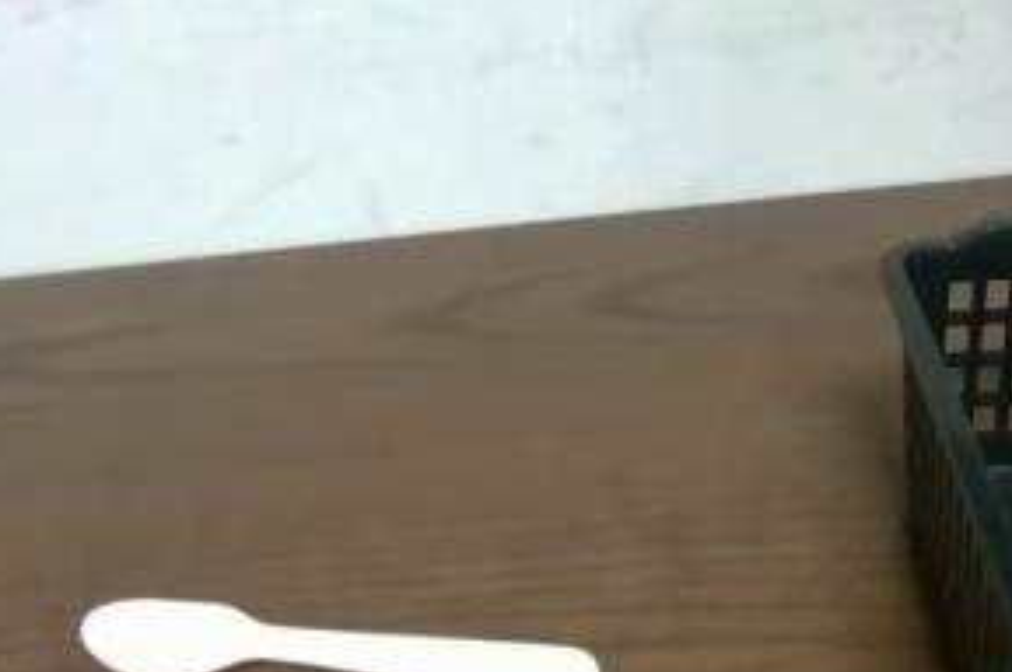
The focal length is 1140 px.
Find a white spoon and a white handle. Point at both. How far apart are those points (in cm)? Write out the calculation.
White spoon: at (166, 642), depth ≈ 35.5 cm
White handle: at (484, 670), depth ≈ 33.7 cm
Difference in the image plane ≈ 10.3 cm
Depth difference = 35.5 - 33.7 = 1.8 cm
Total distance = √(difference in the image plane² + depth difference²) = √(10.3² + 1.8²) = 10.5 cm
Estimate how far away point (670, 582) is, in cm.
36.9
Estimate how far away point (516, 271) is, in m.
0.56
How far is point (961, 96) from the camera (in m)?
0.60
